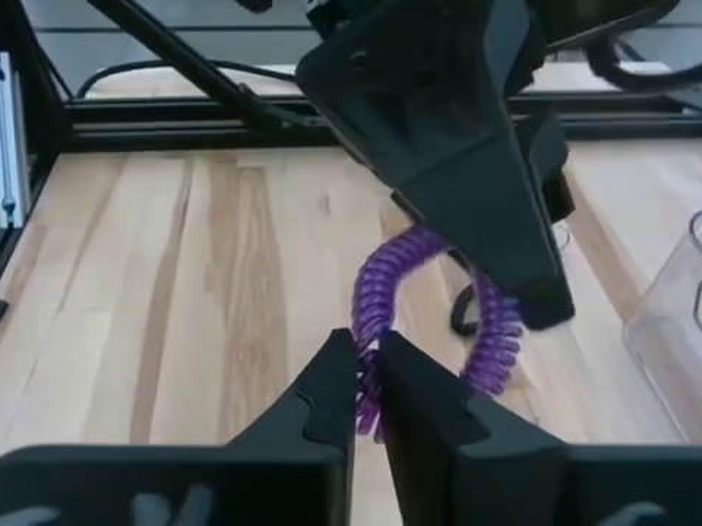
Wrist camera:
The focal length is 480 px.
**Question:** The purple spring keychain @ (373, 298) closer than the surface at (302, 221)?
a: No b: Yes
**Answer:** b

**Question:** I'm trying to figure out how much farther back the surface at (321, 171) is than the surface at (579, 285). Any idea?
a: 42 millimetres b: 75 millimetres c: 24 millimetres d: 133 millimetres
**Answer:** b

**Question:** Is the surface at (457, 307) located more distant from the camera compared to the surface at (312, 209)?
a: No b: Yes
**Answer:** a

